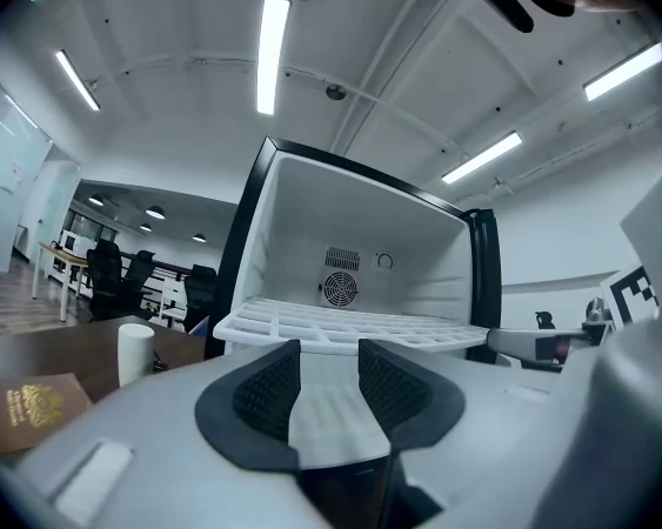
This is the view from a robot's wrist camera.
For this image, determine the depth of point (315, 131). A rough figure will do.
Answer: Its depth is about 206 centimeters.
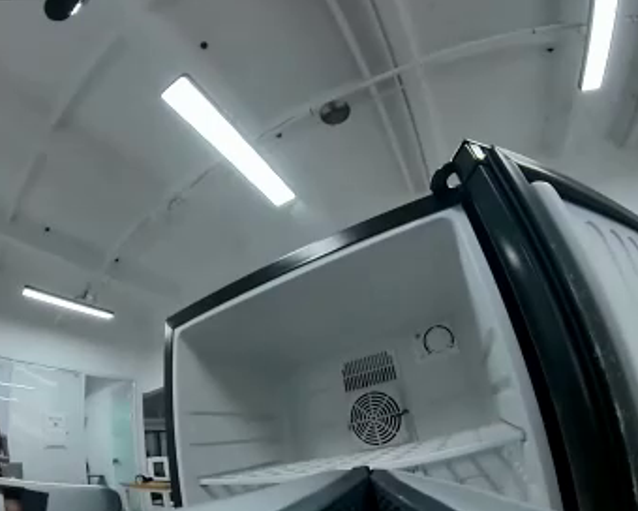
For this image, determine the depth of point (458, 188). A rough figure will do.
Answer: Its depth is about 24 centimeters.
